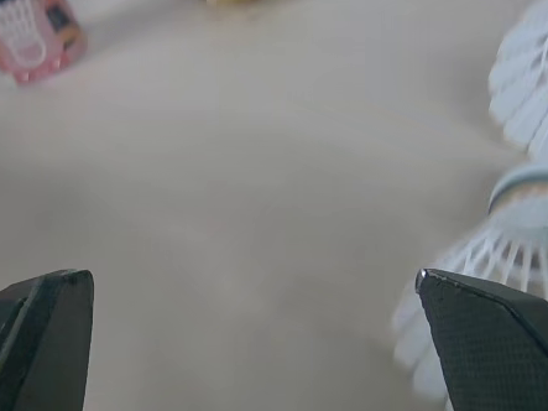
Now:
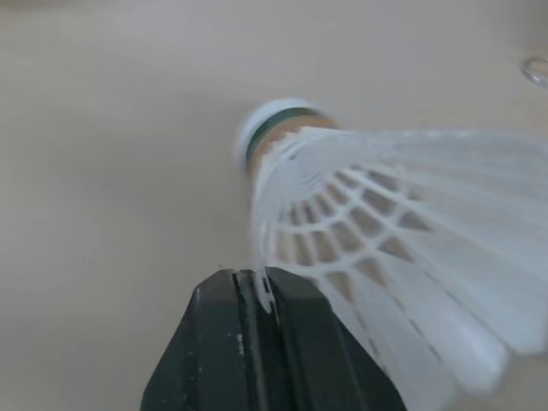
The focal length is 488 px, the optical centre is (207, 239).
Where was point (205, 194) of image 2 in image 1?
[446, 51]
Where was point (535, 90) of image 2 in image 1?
out of view
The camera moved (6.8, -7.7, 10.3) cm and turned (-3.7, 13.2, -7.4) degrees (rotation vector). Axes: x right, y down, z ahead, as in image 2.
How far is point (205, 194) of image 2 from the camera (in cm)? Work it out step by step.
In image 1: (446, 51)
Lens distortion: small
Without the rotation = (446, 51) rotated by (3.7, -13.2, 7.4) degrees = (345, 55)
Parallax in x = 345 - 205 = 140 px
Pixels from centre = 345 - 207 = 138 px
Depth = (focal length * move right - pixels from centre * move ahead) / parallax = (488 * 6.8 - 138 * 10.3) / 140 = (3318.4 - 1421.4) / 140 = 1897 / 140 = 13.6 cm
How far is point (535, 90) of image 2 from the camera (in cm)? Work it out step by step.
In image 1: out of view, so can't triangulate
Depth by eye ~ 15.7 cm
